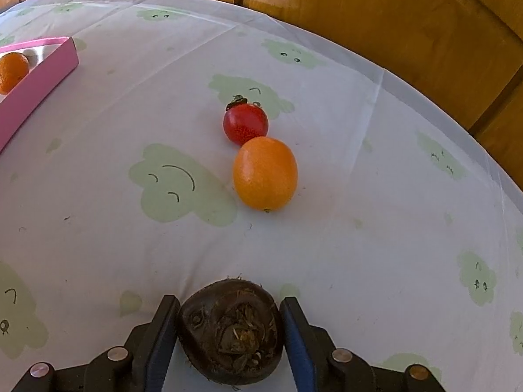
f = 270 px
* **the orange at (265, 173) - width:** 3.2 cm
* **dist the tomato at (246, 121) to the dark fruit at (229, 326):** 11.3 cm
* **the orange at (265, 173) depth estimate:** 12.7 cm
